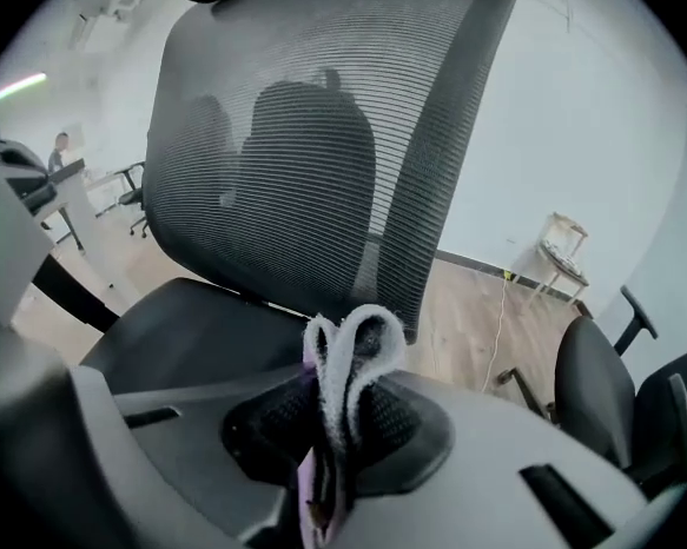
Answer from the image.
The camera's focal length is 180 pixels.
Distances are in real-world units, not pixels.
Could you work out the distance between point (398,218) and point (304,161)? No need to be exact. Around 3 inches.
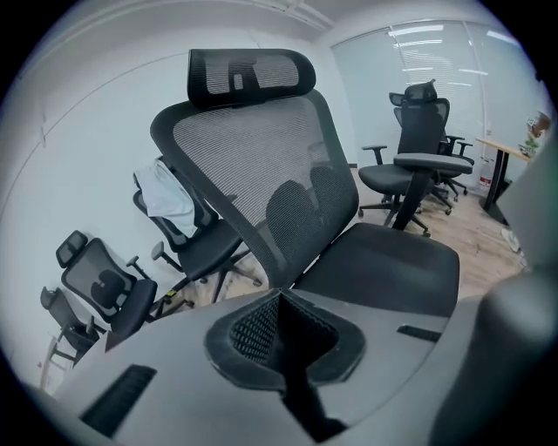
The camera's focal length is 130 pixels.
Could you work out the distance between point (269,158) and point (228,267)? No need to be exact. Around 40 inches.
